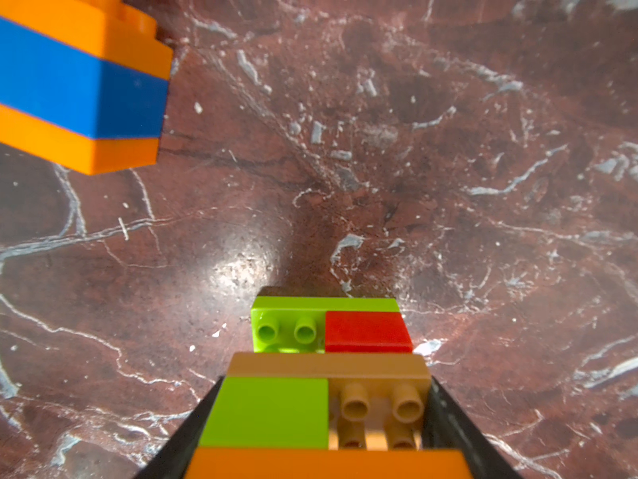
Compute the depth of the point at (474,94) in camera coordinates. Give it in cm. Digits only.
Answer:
9
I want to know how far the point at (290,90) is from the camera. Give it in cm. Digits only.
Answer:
10
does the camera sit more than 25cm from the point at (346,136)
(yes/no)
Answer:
no
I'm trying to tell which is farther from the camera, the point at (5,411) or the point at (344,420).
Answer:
point at (5,411)
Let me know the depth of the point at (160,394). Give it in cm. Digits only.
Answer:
15
